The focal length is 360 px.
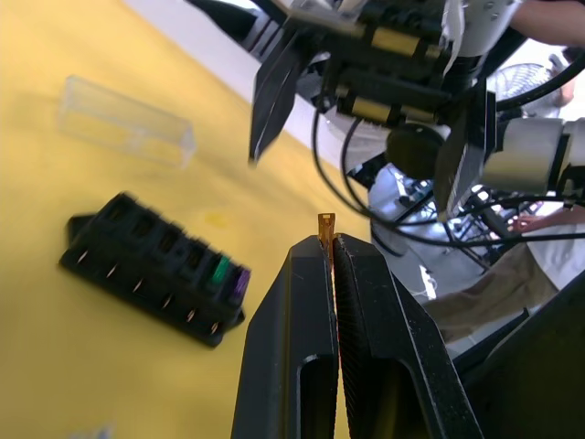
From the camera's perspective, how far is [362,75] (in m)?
0.179

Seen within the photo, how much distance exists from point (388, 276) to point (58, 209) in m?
0.189

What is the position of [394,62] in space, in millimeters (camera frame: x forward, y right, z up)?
(170, 48, 71)

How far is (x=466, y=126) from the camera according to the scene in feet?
0.536

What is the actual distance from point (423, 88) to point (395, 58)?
0.021m

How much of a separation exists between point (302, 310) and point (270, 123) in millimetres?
117

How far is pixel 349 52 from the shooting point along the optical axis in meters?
0.171

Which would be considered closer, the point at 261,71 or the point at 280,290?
the point at 280,290

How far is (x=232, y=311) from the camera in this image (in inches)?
7.42

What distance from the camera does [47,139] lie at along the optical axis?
0.218m

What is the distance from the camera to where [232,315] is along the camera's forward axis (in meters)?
0.190

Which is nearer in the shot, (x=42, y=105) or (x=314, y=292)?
(x=314, y=292)

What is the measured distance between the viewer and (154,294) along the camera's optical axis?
0.180m

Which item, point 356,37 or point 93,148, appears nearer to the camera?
point 356,37

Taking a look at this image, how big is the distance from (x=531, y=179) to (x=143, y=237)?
307 mm

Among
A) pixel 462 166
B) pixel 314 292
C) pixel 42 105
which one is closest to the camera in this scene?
pixel 314 292

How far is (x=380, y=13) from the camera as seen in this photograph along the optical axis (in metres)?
0.157

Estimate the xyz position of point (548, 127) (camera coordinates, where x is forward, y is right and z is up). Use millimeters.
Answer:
(296, 212, 71)

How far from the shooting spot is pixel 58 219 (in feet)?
0.617

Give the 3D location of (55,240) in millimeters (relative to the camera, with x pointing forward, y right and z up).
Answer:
(180, -119, -13)

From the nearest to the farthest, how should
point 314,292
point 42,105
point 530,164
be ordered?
point 314,292 < point 42,105 < point 530,164

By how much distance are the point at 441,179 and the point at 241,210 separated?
0.165 meters

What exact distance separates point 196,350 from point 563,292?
0.868 feet
